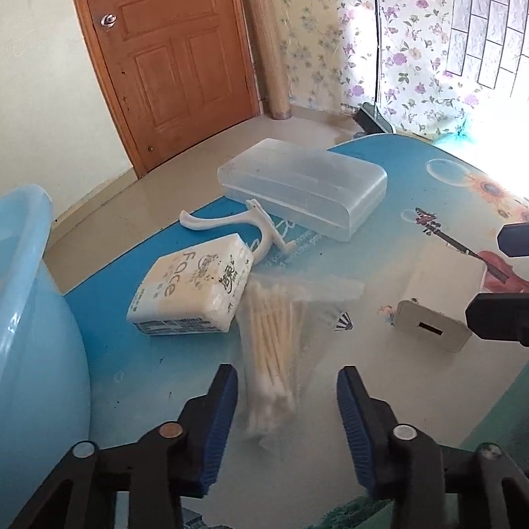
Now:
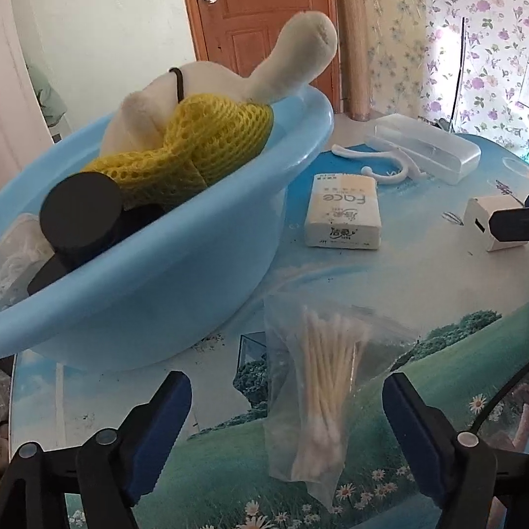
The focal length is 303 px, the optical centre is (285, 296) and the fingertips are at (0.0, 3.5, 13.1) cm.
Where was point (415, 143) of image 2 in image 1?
[284, 191]
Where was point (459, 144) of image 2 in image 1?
[351, 174]
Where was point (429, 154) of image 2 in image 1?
[303, 205]
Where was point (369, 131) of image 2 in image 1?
[226, 179]
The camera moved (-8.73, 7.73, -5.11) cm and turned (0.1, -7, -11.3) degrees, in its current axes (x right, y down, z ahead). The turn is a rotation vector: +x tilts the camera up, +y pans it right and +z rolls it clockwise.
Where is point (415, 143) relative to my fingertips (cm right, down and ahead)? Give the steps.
In image 1: (284, 191)
Lens distortion: too large to triangulate
Depth: about 24.0 cm
Right of the camera: about 12.3 cm
Down from the camera: about -14.4 cm
From the fingertips = (right, down, depth) - fingertips = (12.3, -14.4, 24.0) - (0.0, 3.5, 13.1) = (12.3, -17.9, 10.9) cm
Between the fingers? no
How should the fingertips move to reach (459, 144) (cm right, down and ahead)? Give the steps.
In image 1: (351, 174)
Lens distortion: too large to triangulate
Depth: about 22.9 cm
Right of the camera: about 16.7 cm
Down from the camera: about -14.6 cm
From the fingertips = (right, down, depth) - fingertips = (16.7, -14.6, 22.9) - (0.0, 3.5, 13.1) = (16.7, -18.1, 9.8) cm
Between the fingers? no
